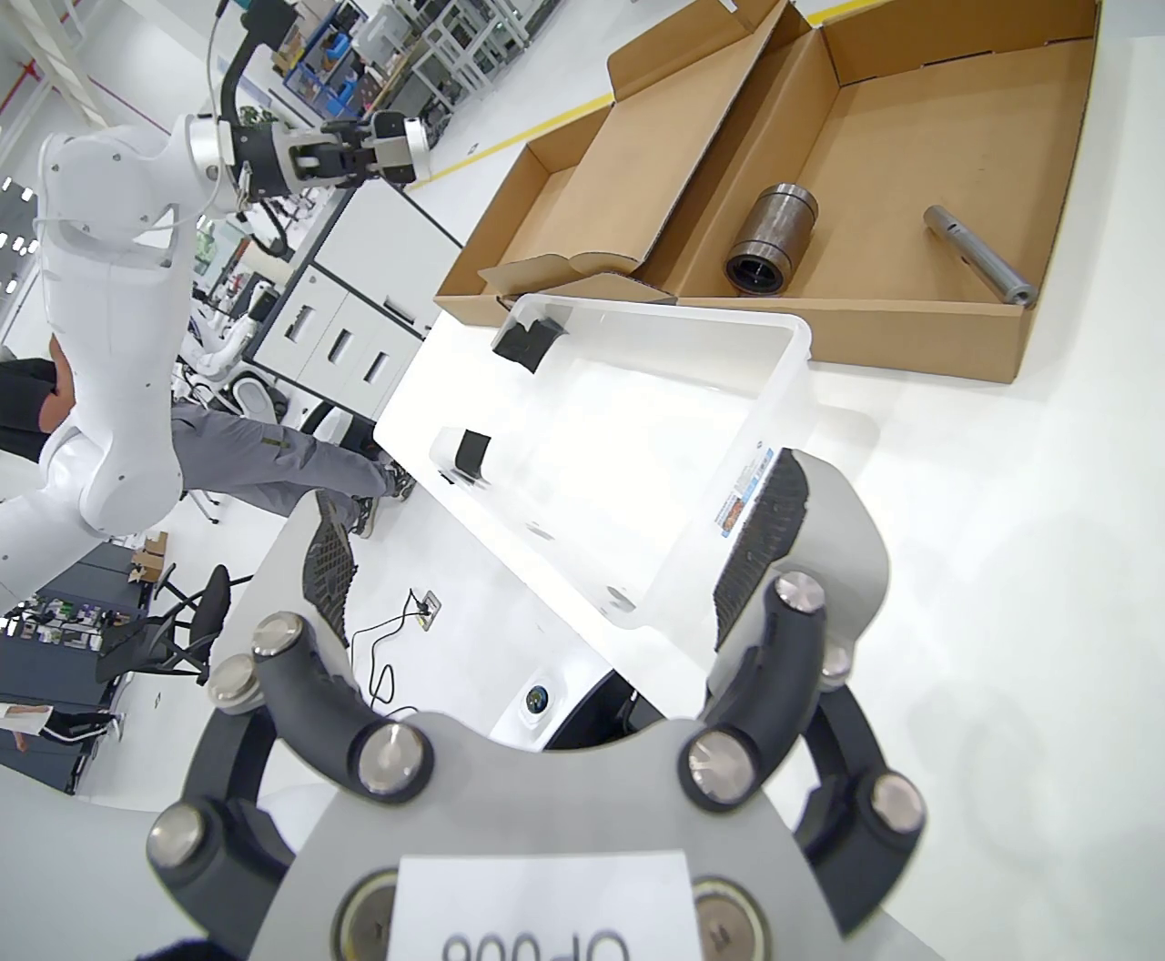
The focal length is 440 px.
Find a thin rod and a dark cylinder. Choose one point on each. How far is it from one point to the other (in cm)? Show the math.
Thin rod: pixel (979, 253), depth ≈ 23.6 cm
Dark cylinder: pixel (773, 237), depth ≈ 33.7 cm
Offset in the image plane ≈ 9.8 cm
Depth offset = 33.7 - 23.6 = 10.1 cm
Total distance = sqrt(offset in the image plane^2 + depth offset^2) = sqrt(9.8^2 + 10.1^2) = 14.1 cm
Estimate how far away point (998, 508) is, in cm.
21.9
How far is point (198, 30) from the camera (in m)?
3.986
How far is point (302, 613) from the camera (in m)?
0.080
